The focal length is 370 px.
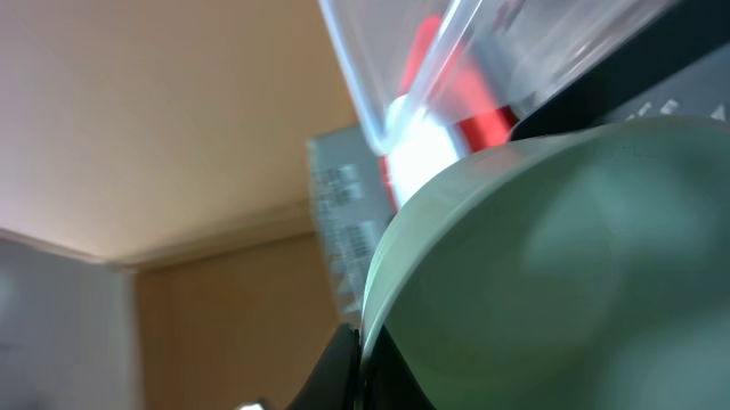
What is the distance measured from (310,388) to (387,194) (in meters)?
0.497

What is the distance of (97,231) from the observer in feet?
2.861

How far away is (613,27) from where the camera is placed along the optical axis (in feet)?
0.531

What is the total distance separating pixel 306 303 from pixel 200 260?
1.254 feet

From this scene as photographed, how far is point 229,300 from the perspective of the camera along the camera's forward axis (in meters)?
1.170

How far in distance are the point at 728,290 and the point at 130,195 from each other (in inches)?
35.25

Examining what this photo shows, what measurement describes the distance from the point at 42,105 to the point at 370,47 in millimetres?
518

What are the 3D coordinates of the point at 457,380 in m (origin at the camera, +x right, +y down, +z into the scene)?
(0.035, 0.065, 0.134)

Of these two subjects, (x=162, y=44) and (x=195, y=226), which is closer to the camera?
(x=162, y=44)

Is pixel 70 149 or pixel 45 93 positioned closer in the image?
pixel 45 93

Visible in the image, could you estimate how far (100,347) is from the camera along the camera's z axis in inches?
44.60

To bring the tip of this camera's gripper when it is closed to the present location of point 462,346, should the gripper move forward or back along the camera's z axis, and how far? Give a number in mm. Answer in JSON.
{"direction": "forward", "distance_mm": 39}

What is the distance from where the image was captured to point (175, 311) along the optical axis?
45.56 inches

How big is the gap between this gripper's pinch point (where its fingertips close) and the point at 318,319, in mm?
1105

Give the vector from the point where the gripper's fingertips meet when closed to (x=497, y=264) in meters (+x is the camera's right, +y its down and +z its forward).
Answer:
(0.048, -0.014, 0.034)

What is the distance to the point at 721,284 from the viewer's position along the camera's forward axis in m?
0.110

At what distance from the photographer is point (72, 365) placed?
1.052 metres

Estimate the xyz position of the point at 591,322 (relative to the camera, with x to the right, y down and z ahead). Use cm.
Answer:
(8.2, 4.3, 13.1)

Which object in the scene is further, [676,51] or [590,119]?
[590,119]

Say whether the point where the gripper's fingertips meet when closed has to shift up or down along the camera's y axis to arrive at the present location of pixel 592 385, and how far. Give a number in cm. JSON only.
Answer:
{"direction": "down", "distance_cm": 2.9}

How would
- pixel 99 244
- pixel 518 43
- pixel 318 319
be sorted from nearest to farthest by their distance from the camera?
1. pixel 518 43
2. pixel 99 244
3. pixel 318 319

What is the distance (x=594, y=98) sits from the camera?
15.6cm

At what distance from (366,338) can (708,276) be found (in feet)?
0.365

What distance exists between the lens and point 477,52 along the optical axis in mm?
248

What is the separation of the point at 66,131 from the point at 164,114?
0.461ft

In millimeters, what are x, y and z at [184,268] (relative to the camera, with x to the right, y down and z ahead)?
(-580, 210, 1207)

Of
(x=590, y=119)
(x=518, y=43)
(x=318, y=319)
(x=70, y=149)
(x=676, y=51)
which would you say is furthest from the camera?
(x=318, y=319)
